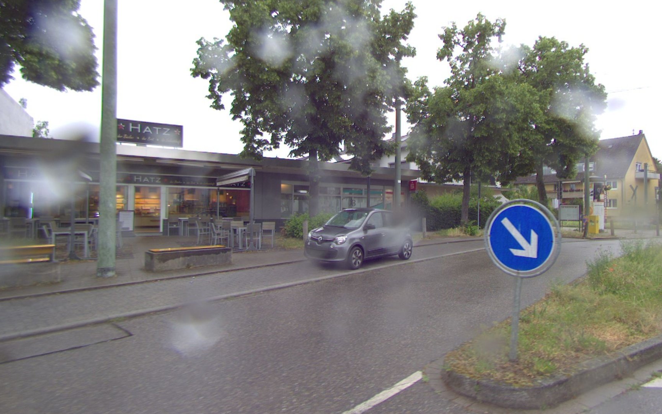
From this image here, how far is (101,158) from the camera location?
27.1 feet

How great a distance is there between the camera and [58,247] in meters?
12.4

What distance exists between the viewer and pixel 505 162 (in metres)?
23.3

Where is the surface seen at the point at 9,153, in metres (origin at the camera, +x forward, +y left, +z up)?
(15.84, 13.18, 2.11)

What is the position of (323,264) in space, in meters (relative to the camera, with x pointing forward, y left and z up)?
(10.02, 0.19, -1.44)

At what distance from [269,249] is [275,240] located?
2437 mm

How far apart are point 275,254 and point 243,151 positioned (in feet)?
23.4

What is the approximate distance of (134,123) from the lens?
17116mm

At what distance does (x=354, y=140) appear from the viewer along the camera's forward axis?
16.0m

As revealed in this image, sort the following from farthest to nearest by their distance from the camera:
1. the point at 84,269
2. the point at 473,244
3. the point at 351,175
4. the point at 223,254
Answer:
the point at 351,175 → the point at 223,254 → the point at 84,269 → the point at 473,244

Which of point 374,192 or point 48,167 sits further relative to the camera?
point 374,192

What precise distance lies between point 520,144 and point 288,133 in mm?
13877

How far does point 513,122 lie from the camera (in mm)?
18458

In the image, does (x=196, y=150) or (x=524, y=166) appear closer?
(x=196, y=150)

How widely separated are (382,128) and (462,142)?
5.40 meters

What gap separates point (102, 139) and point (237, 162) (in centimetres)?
1097

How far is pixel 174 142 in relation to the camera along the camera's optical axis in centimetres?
1782

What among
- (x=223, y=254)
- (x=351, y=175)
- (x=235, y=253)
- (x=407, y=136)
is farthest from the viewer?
(x=351, y=175)

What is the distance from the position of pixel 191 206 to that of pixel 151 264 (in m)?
14.3

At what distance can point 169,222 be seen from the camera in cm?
1883

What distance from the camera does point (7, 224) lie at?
49.8ft

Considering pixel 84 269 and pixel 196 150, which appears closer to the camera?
pixel 84 269

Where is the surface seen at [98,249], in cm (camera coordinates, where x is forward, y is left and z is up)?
(821, 494, -87)
